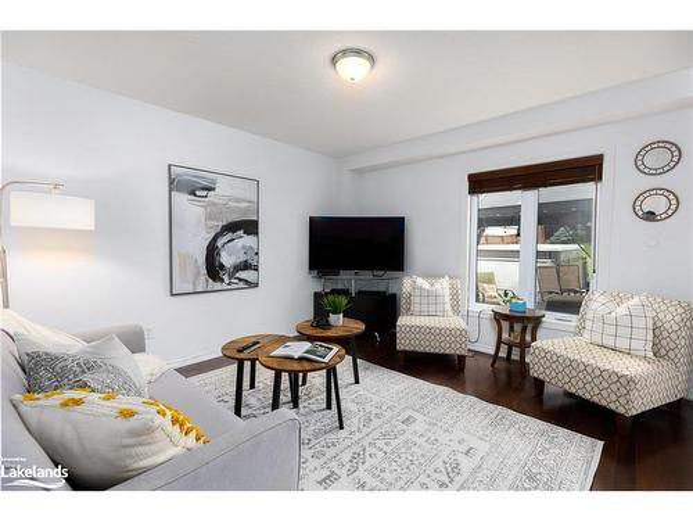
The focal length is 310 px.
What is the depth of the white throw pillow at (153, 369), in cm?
181.7
